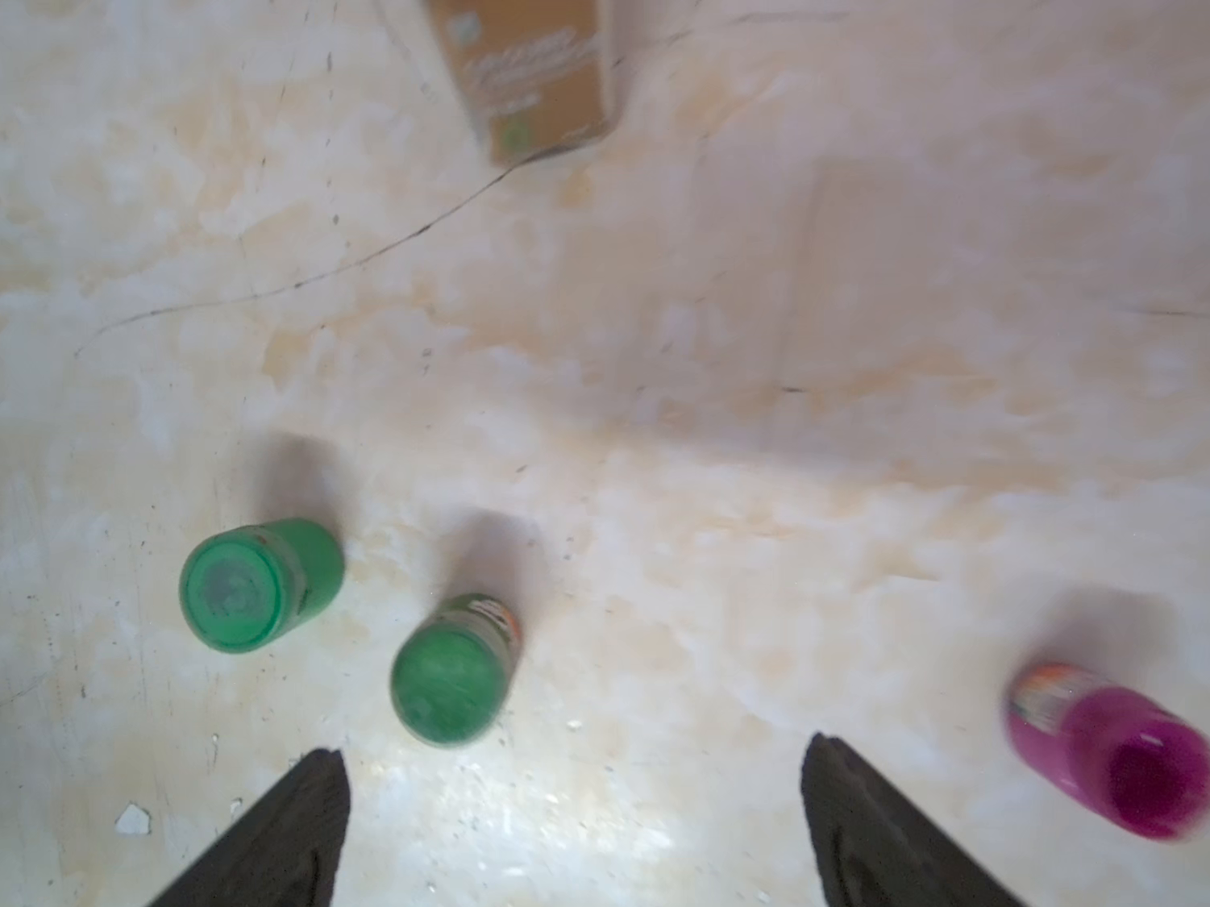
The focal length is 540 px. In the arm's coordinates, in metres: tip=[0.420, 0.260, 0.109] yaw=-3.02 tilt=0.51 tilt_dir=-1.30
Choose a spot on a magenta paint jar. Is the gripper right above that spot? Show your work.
Magenta paint jar: at (1116, 753)
Going straight down, the gripper lands at: (597, 638)
Offset right in the image ≈ 0.146 m
Offset up in the image ≈ -0.022 m
Image right, in the arm's axes = (cos(yaw), sin(yaw)) = (cos(-3.02), sin(-3.02)) = (-0.993, -0.121)
Image up, in the arm's axes = (-sin(yaw), cos(yaw)) = (0.121, -0.993)
Move = offset right × image right + offset up × image up = 0.146 × (-0.993, -0.121) + (-0.022) × (0.121, -0.993) = (-0.148, 0.004) m
Target = tip + move = (0.420, 0.260) + (-0.148, 0.004) = (0.272, 0.264) m
Length of the move = √((-0.148)² + 0.004²) = 0.148 m
Lined up (within 0.02 m)? 0.148 ≥ 0.02, so no
